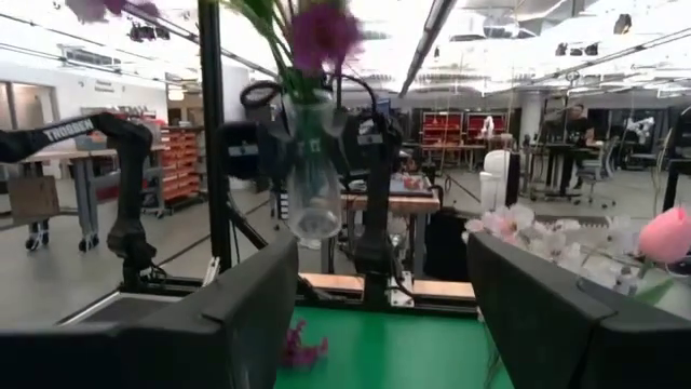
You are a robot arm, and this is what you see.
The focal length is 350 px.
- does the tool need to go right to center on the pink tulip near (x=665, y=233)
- Yes.
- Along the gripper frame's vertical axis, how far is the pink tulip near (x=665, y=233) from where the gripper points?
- 7.9 cm down.
